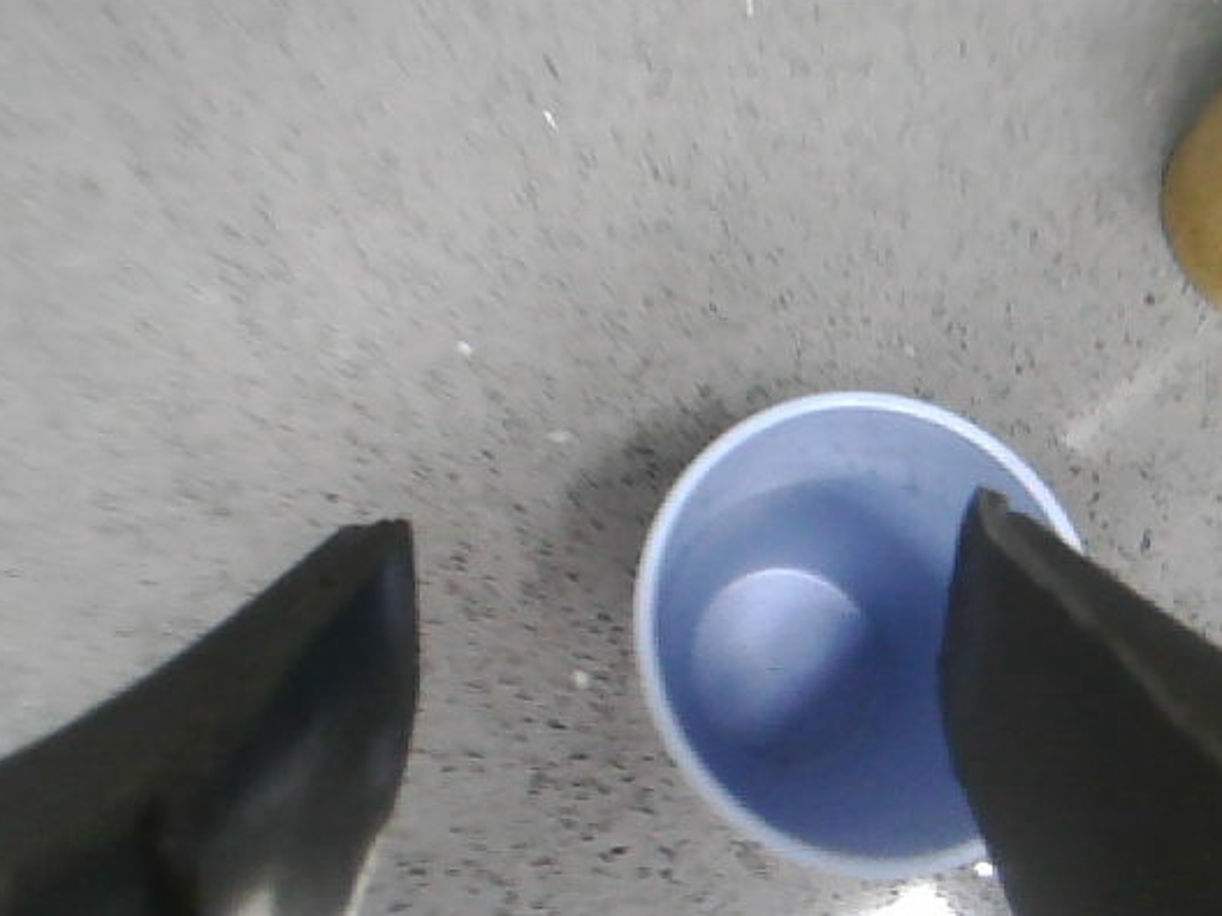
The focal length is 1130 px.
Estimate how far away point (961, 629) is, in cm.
11.1
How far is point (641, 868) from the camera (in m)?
0.27
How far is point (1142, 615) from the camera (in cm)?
8.9
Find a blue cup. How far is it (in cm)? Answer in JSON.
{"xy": [794, 585], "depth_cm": 29.4}
